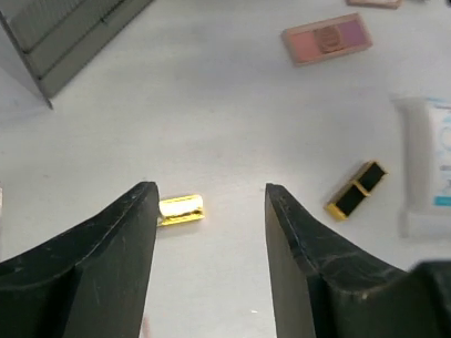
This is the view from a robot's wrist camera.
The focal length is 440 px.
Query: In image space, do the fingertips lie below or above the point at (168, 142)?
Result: In the 2D image, the fingertips are below the point at (168, 142).
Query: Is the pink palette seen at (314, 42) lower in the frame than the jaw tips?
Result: No.
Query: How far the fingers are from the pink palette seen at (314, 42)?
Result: The Euclidean distance from the gripper fingertips to the pink palette seen at (314, 42) is 40.8cm.
